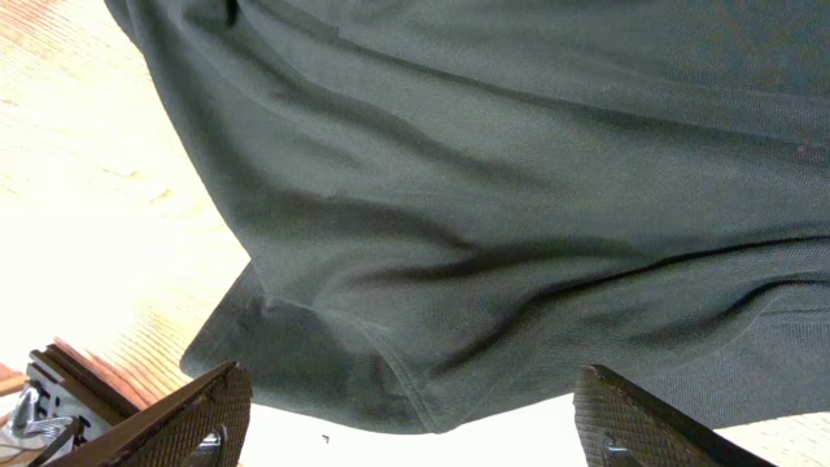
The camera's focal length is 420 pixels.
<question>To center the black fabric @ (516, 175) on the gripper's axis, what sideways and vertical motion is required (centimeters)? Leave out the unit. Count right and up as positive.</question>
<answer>[5.8, 0.2]</answer>
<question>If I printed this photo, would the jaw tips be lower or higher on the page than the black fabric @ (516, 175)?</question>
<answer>lower</answer>
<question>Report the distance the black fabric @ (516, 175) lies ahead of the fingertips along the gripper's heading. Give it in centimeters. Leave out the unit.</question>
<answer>15.5</answer>
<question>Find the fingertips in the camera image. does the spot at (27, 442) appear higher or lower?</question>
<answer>lower</answer>
